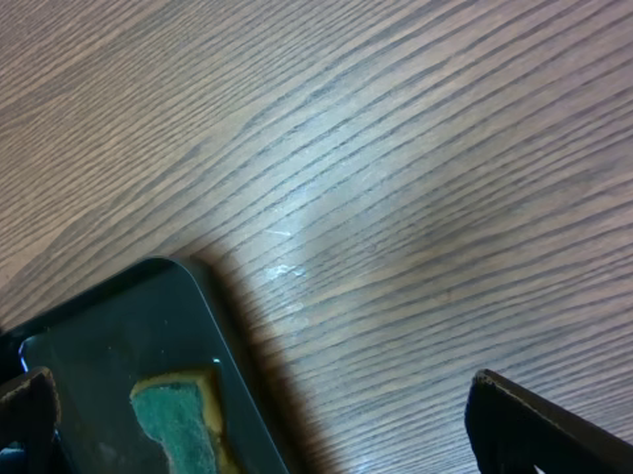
<question>If I tell the robot to shift its gripper leftward in the camera frame, will that help it reach the sponge?</question>
<answer>yes</answer>
<question>Someone directly behind the camera, looking where it looks, wants to face the sponge. Should they turn right or left?</question>
<answer>left</answer>
